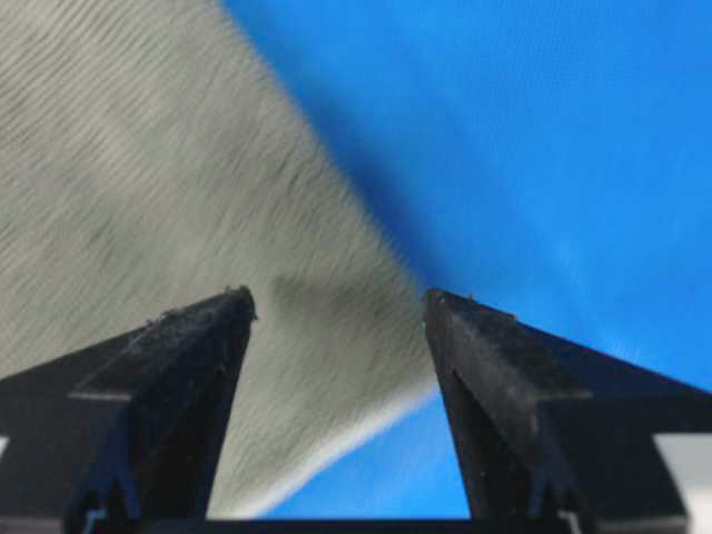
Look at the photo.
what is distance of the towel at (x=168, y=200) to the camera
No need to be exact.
About 18cm
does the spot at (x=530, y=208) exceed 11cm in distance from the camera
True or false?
True
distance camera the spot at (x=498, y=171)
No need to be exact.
About 19cm
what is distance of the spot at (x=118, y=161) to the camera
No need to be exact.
About 17cm
